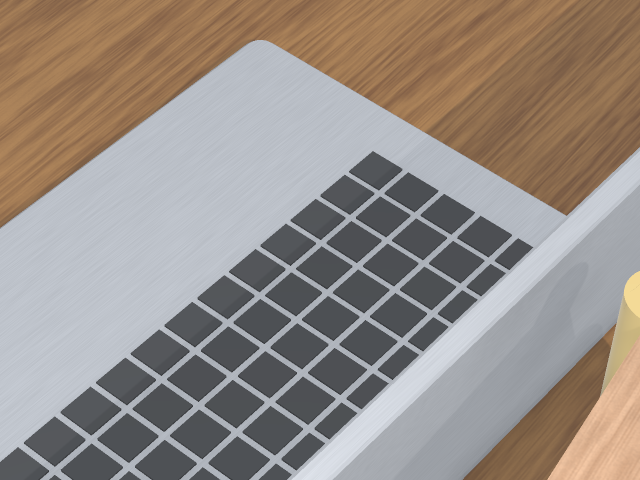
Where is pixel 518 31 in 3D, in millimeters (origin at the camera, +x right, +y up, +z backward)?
(92, 97, -920)

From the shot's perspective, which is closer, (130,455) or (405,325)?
(130,455)

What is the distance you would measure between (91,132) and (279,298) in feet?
0.440

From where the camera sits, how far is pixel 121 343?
30.20 inches

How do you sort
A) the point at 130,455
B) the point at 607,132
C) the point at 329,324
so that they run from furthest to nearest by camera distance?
the point at 607,132 > the point at 329,324 > the point at 130,455

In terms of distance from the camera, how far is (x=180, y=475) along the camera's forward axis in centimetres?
72.4

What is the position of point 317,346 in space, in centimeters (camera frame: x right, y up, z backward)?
(-0.1, -4.1, -76.9)

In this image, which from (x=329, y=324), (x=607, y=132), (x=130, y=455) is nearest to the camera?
(x=130, y=455)

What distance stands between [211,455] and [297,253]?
0.106 metres

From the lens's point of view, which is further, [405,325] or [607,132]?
[607,132]

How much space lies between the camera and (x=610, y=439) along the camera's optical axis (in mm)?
492

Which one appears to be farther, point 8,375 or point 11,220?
point 11,220

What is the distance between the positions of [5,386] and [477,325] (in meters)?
0.271

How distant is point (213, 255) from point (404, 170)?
0.094 m

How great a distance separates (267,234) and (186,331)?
0.062 m

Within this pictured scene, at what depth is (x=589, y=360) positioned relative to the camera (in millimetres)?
786

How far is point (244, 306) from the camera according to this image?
2.567ft

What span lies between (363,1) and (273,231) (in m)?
0.166

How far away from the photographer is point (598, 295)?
68.6 cm

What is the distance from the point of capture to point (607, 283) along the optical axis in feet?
2.241

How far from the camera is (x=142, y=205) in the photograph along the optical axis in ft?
2.684

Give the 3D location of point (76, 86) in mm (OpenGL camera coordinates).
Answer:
(-108, 68, -883)

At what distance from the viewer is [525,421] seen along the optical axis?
764mm
